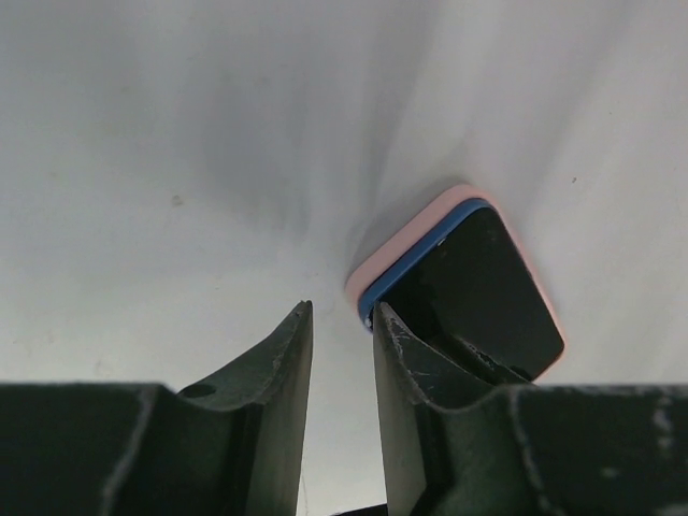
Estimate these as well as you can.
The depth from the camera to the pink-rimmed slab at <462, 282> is 182 mm.
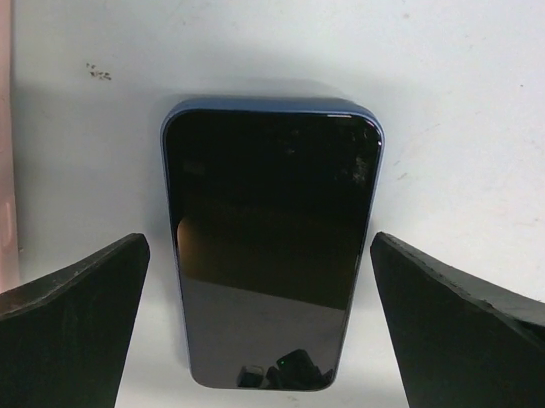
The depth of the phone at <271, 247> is 151 mm.
